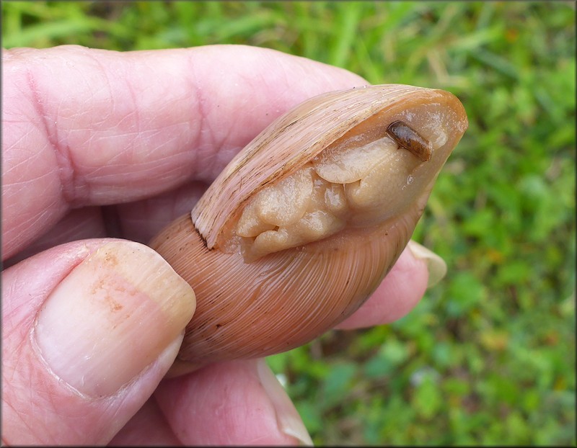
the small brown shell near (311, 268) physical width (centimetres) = 2.4
